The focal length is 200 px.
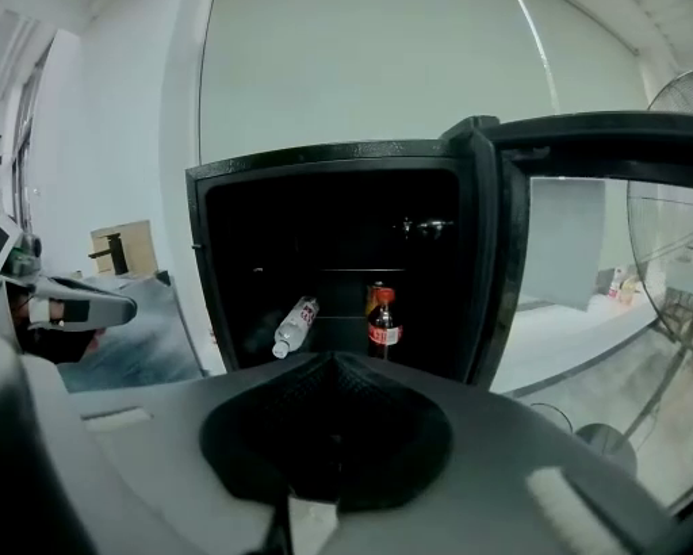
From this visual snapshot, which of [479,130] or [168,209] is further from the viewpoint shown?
[168,209]

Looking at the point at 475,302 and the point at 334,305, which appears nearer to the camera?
the point at 475,302

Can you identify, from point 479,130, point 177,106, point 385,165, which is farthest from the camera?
point 177,106

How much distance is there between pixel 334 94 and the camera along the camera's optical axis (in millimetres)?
609

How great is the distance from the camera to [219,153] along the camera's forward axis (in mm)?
700

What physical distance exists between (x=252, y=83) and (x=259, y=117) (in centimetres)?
17.1

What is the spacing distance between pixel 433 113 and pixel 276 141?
63.0cm

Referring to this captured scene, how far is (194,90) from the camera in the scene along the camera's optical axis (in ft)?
1.851

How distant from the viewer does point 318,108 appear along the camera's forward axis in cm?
63.3

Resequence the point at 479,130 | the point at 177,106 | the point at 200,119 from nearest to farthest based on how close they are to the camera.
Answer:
the point at 479,130 < the point at 177,106 < the point at 200,119

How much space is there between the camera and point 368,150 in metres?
0.197

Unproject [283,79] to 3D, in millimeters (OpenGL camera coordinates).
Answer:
(-244, 789, -584)

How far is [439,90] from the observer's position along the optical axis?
0.578 meters

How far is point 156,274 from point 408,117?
3.708 ft

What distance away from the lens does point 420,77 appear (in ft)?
1.854

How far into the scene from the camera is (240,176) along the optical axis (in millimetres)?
215

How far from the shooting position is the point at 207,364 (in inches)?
32.73

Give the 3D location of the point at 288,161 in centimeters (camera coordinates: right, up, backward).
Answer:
(-6.5, 13.1, -20.6)

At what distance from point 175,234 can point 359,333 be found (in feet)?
2.588

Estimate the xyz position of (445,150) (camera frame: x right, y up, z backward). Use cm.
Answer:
(11.2, 13.7, -19.1)

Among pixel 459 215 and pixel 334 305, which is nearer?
pixel 459 215

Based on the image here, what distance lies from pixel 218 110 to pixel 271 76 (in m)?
0.276

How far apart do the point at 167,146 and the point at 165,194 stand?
0.193 m
